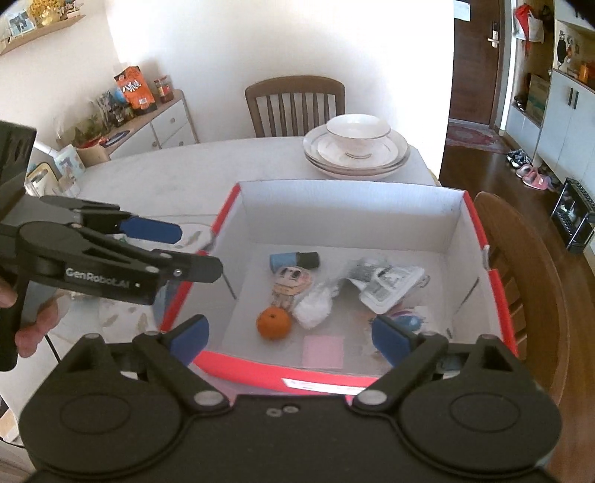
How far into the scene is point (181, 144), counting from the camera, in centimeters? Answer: Roughly 125.0 cm.
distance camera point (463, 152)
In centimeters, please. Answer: Roughly 191.7 cm.
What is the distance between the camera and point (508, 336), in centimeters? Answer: Roughly 15.7 cm.
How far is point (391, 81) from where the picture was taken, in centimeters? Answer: Roughly 98.2 cm.
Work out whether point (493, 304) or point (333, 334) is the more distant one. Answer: Point (333, 334).
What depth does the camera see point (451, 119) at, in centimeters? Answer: Roughly 229.9 cm.
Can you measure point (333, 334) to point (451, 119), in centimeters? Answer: Roughly 298.6 cm.
